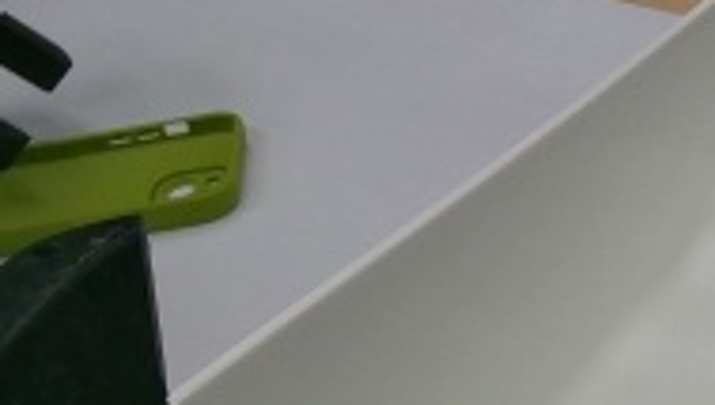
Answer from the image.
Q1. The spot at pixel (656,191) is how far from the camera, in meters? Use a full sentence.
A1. In camera coordinates, the spot at pixel (656,191) has a depth of 0.246 m.

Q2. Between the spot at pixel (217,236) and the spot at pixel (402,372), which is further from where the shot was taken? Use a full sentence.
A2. Ranking the spot at pixel (402,372) and the spot at pixel (217,236) by depth, the farther comes out as the spot at pixel (217,236).

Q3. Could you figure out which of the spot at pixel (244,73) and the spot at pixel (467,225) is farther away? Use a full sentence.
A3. Between the spot at pixel (244,73) and the spot at pixel (467,225), the object deeper in the scene is the spot at pixel (244,73).

